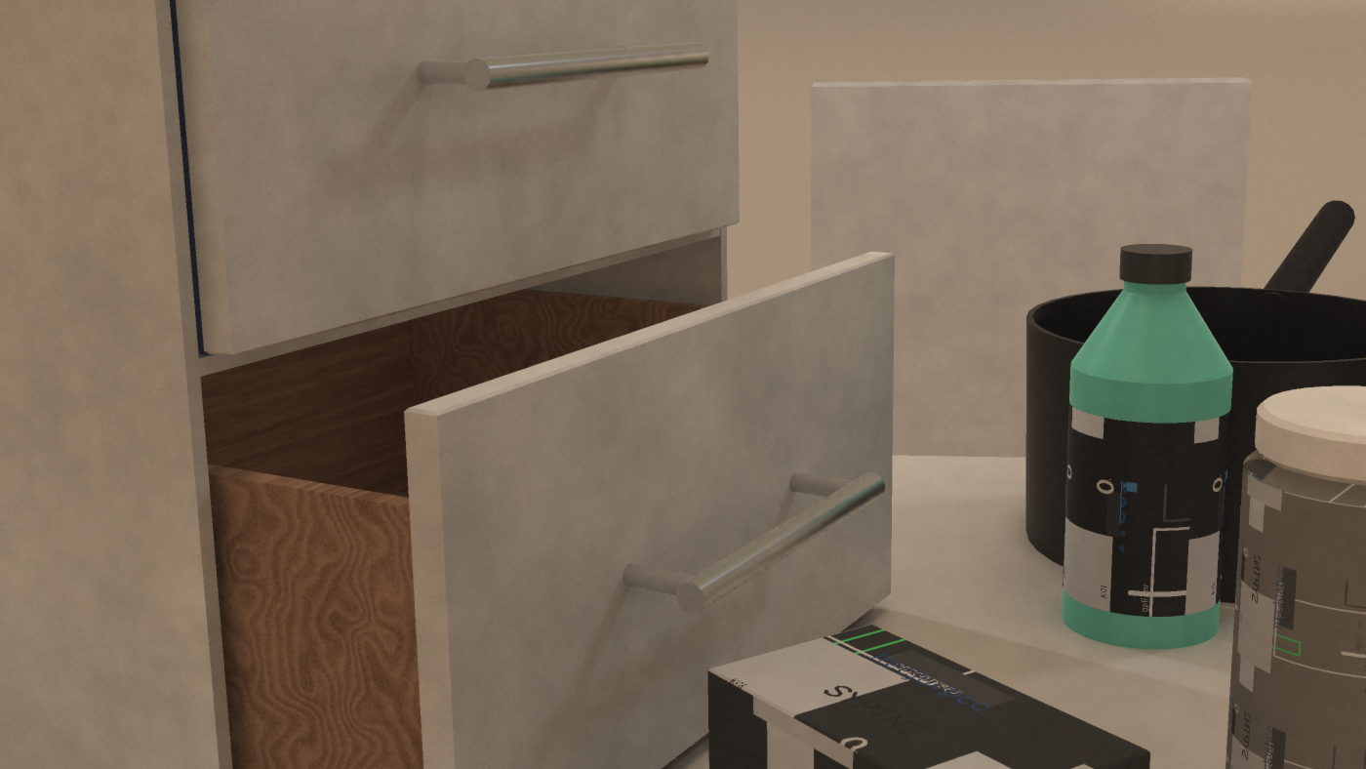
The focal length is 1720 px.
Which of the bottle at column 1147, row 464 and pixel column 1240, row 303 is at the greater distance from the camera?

pixel column 1240, row 303

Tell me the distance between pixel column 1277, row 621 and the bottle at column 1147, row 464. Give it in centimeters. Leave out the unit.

20.3

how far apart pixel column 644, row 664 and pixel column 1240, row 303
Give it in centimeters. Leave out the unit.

49.7

